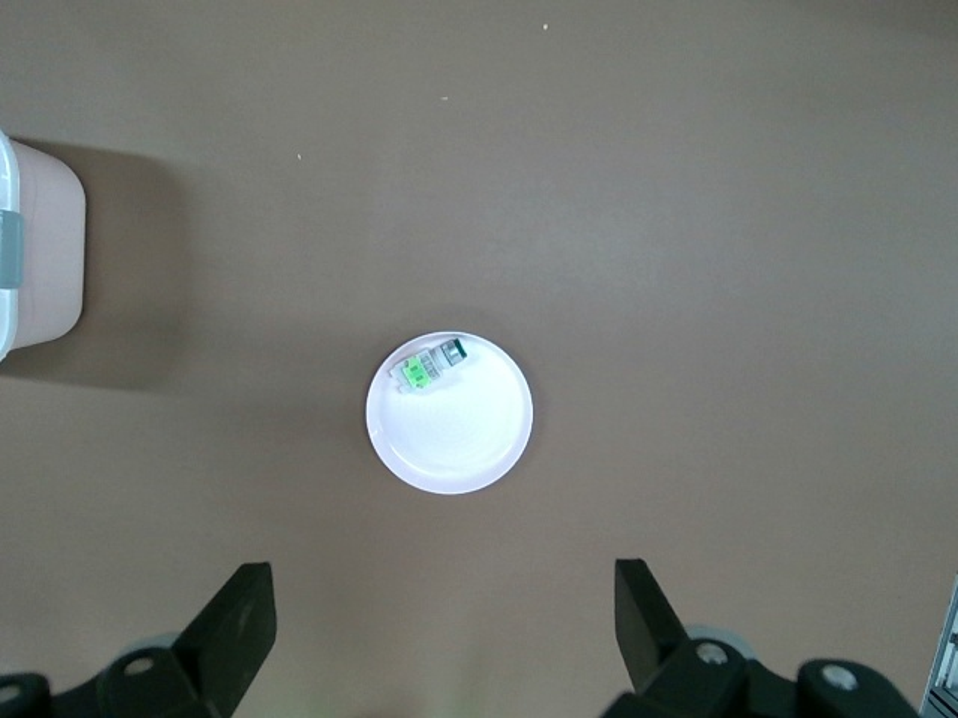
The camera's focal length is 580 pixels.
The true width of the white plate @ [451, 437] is 18.3 cm.
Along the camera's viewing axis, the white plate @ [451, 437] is 66.2 cm out.
